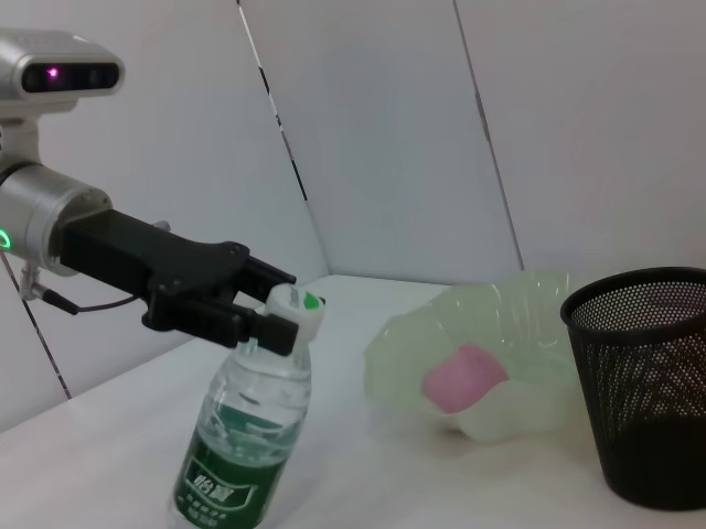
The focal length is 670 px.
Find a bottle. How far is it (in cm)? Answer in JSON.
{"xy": [256, 405], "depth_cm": 36.9}
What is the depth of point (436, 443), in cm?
47.6
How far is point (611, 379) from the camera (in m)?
0.34
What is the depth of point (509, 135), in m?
0.63
